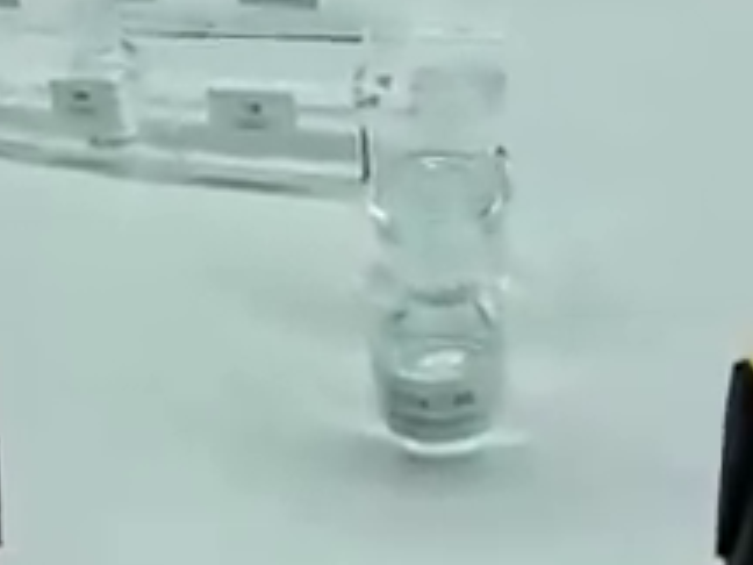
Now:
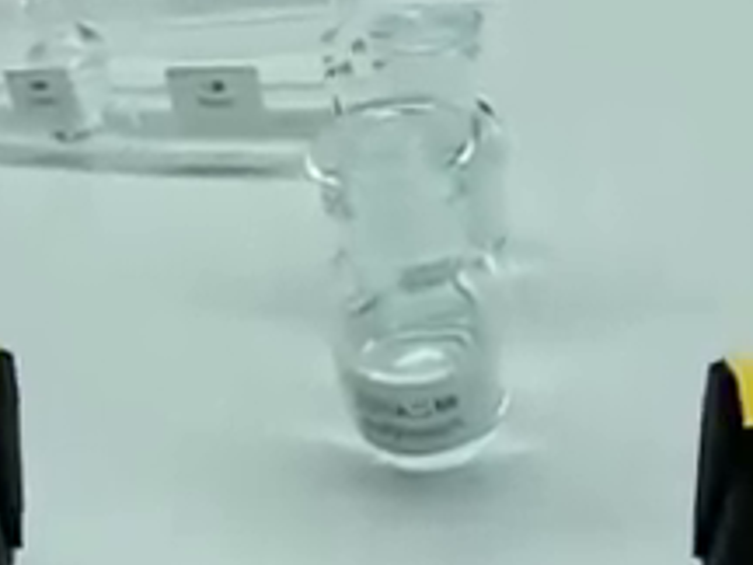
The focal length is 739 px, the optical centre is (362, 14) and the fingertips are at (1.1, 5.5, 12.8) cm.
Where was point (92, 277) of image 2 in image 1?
[135, 276]
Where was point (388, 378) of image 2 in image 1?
[413, 376]
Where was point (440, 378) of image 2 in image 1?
[459, 377]
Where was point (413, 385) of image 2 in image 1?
[434, 382]
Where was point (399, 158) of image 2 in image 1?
[443, 202]
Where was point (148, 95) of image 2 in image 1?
[185, 110]
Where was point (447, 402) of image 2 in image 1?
[465, 398]
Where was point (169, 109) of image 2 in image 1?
[205, 124]
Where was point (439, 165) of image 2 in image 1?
[474, 211]
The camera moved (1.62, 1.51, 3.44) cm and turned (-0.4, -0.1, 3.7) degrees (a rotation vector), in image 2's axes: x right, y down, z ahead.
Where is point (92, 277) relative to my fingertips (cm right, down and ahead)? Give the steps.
In image 1: (135, 276)
Lens distortion: too large to triangulate
Estimated depth ≈ 27.0 cm
Right of the camera ≈ -10.9 cm
Down from the camera ≈ 10.6 cm
From the fingertips = (right, down, depth) - fingertips = (-10.9, 10.6, 27.0) - (1.1, 5.5, 12.8) = (-12.0, 5.1, 14.2) cm
Between the fingers? no
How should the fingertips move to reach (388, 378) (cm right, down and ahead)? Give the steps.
In image 1: (413, 376)
Lens distortion: too large to triangulate
Estimated depth ≈ 16.0 cm
Right of the camera ≈ 0.6 cm
Down from the camera ≈ 8.7 cm
From the fingertips = (right, down, depth) - fingertips = (0.6, 8.7, 16.0) - (1.1, 5.5, 12.8) = (-0.5, 3.2, 3.2) cm
Between the fingers? no
